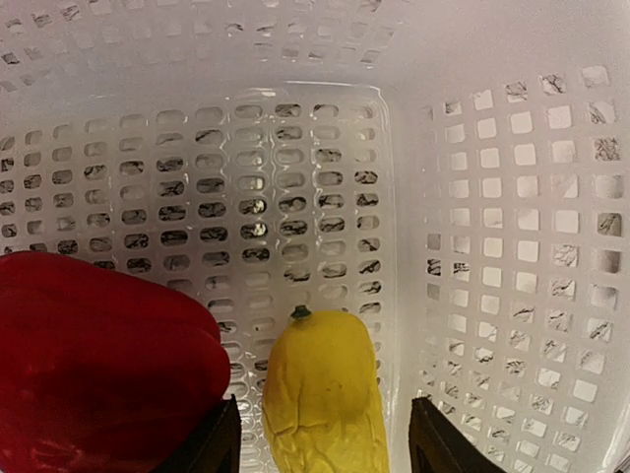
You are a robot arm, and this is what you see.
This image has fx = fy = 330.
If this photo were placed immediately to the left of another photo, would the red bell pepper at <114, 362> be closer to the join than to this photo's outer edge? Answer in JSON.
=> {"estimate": "no"}
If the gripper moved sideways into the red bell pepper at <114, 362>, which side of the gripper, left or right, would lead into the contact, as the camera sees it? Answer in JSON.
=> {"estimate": "left"}
